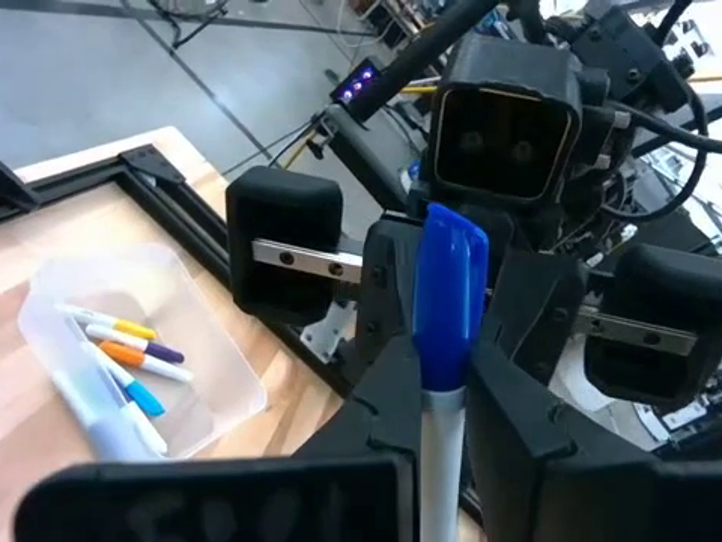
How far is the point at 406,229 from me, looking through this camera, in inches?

6.7 in

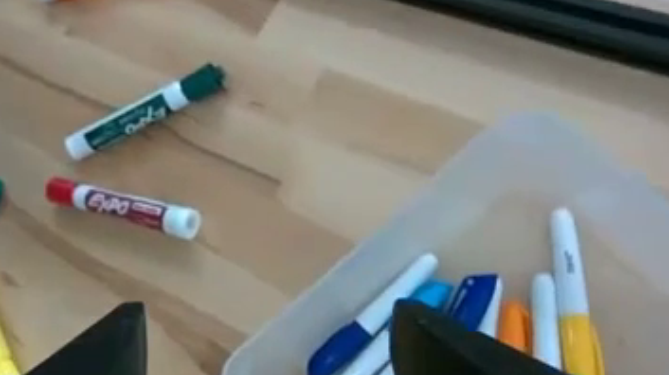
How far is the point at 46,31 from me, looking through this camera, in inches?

18.4 in

